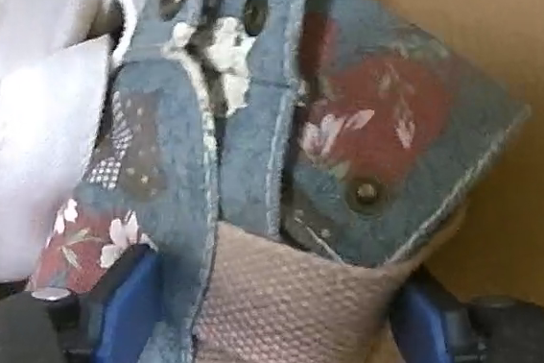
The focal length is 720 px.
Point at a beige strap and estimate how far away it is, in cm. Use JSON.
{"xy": [291, 322], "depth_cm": 12.2}
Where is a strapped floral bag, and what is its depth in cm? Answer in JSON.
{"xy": [252, 91], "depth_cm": 12.3}
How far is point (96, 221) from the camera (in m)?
0.14
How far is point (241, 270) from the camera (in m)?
0.12
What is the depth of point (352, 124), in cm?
12.4
